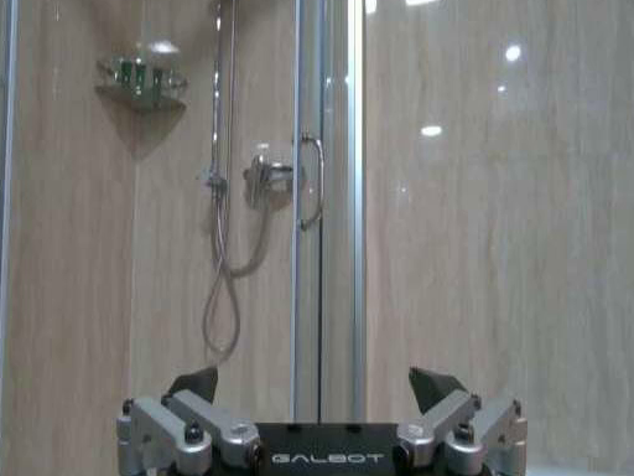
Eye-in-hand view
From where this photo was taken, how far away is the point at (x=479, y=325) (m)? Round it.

1.2 metres.

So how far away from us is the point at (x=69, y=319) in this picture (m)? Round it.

1.2 metres.

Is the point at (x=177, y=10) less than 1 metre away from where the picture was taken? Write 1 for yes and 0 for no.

0

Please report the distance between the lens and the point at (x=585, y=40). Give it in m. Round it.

1.1 metres.

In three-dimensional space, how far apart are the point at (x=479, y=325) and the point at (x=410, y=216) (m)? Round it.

0.3 metres.

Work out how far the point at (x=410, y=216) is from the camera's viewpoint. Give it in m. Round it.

1.2 metres.

